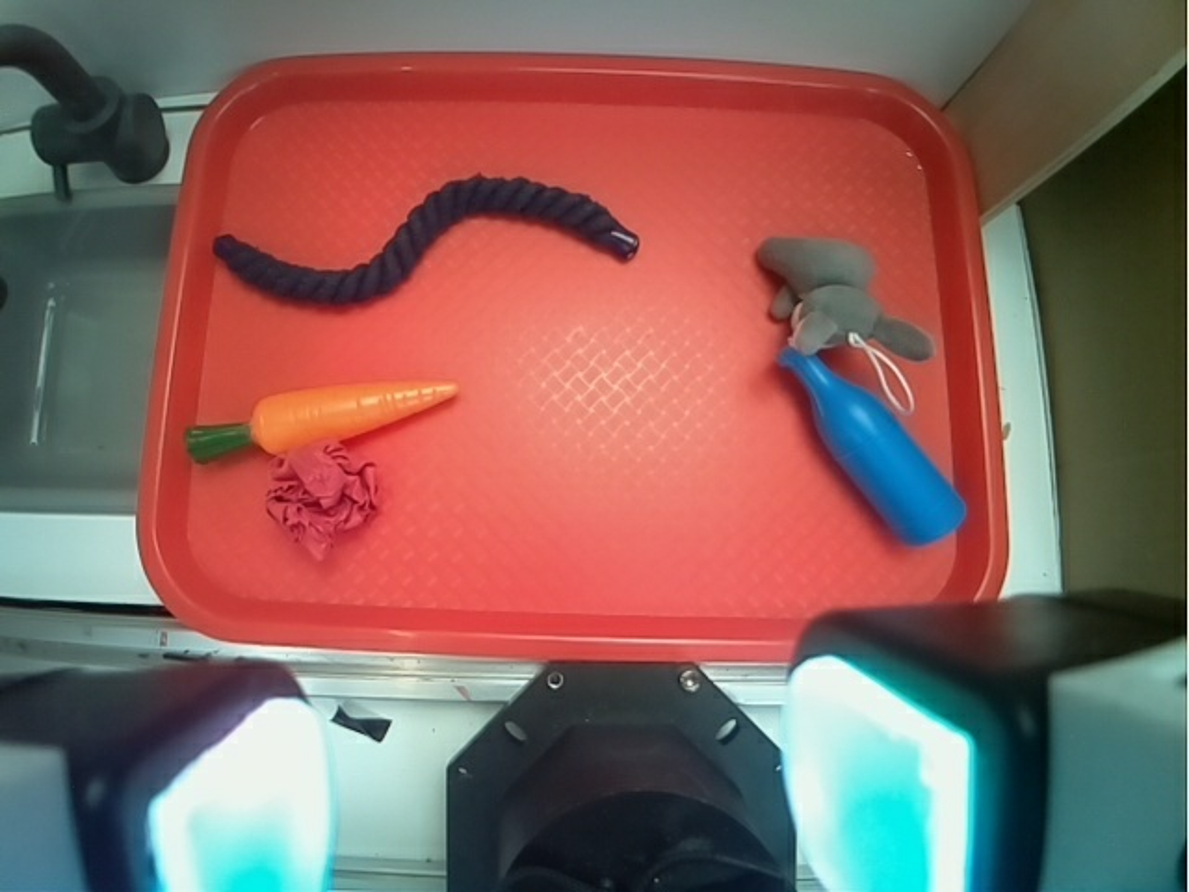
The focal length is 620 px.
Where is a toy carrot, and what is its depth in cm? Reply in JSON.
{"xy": [331, 417], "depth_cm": 27.2}
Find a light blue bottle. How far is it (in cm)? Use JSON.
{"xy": [875, 452], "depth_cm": 27.7}
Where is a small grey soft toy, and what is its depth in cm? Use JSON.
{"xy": [833, 292], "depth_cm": 27.9}
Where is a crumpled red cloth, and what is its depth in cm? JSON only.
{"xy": [320, 502], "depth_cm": 26.1}
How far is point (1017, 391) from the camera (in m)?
0.313
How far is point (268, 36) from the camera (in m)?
0.298
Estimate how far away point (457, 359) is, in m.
0.300
